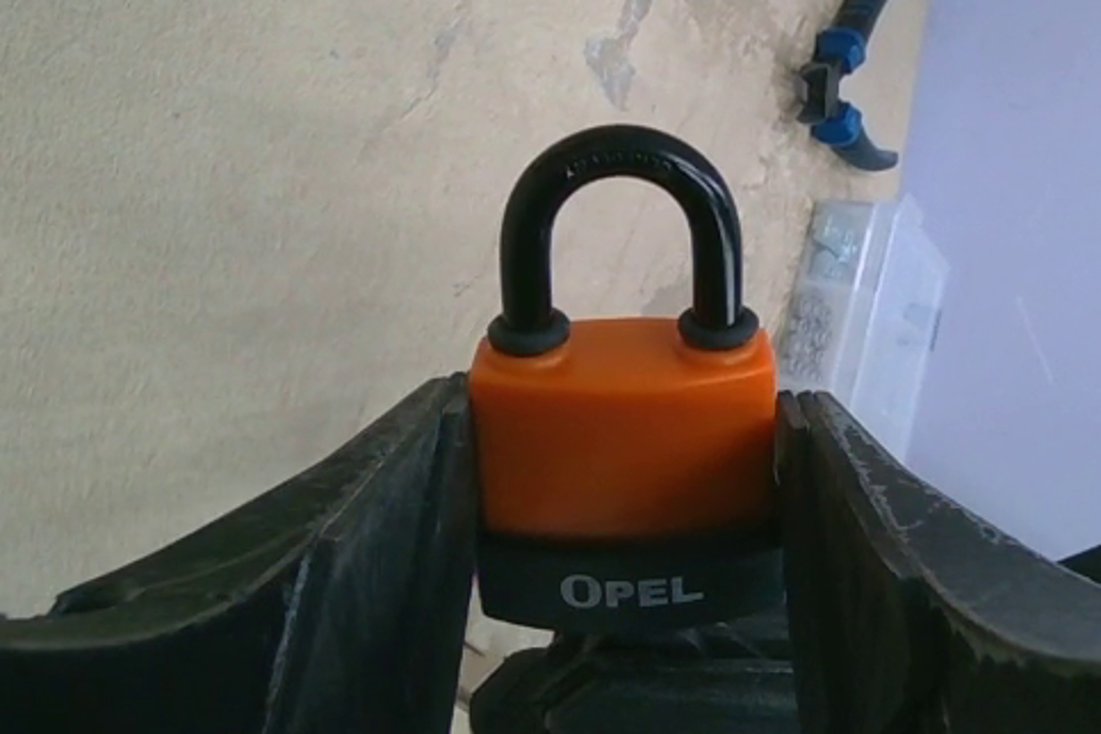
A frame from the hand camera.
(1) How long does the orange padlock at (623,425) measure from end to end? Roughly is fine.
Solution: The length of the orange padlock at (623,425) is about 3 inches.
(2) Planning a pinch grasp: is the orange padlock at (623,425) narrower than the 1 inch finger gap? Yes or no?
Solution: No.
